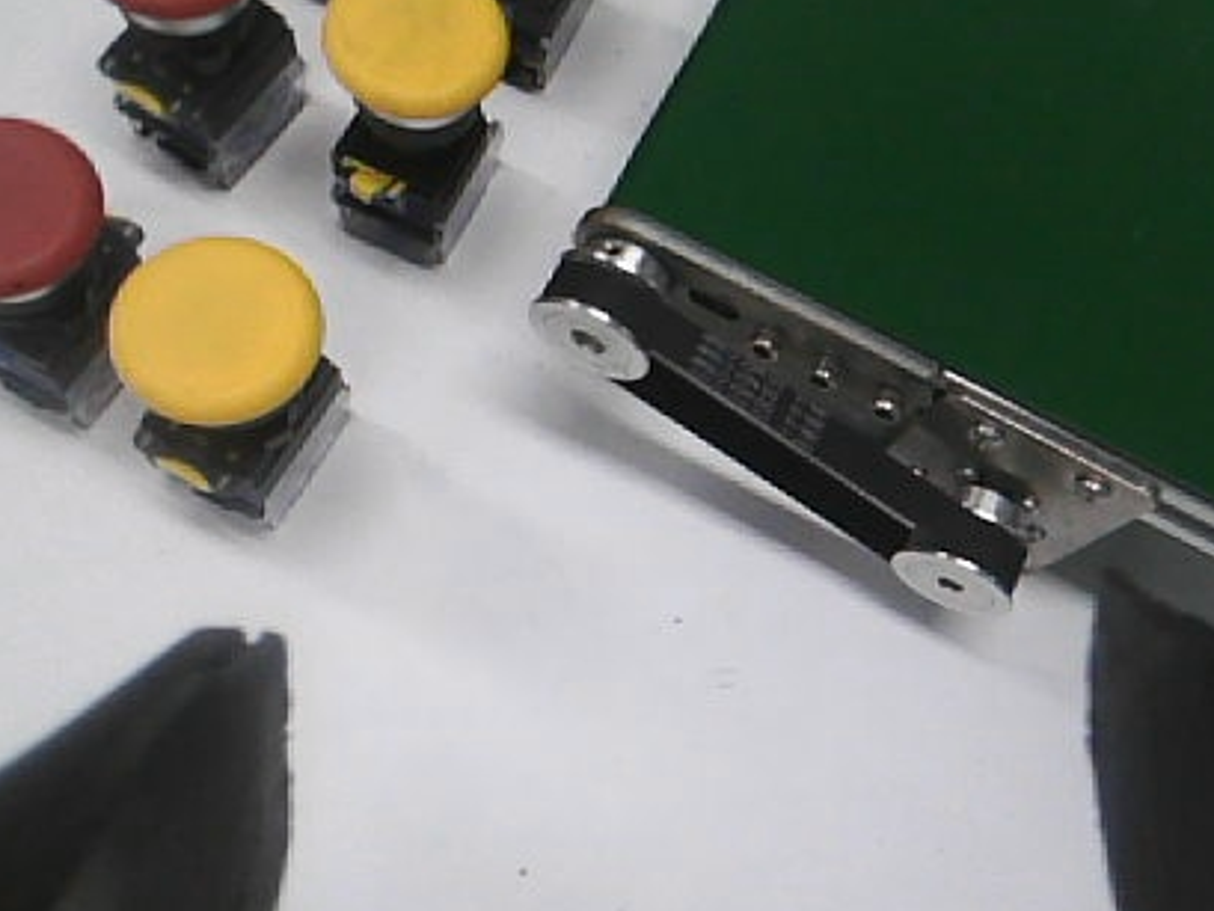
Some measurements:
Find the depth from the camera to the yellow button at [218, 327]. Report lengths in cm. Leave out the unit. 27.6
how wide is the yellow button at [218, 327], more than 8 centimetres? no
